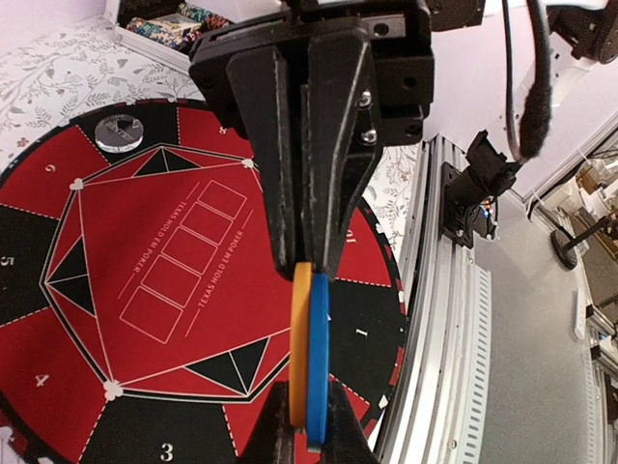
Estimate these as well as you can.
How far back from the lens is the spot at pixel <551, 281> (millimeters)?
552 mm
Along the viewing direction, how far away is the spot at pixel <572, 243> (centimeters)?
63.7 cm
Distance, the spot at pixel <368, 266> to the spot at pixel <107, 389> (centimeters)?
29.7 cm
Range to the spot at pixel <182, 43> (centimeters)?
46.9 cm
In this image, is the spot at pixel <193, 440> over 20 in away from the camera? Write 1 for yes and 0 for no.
0
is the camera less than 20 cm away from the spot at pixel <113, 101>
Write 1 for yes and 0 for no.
0
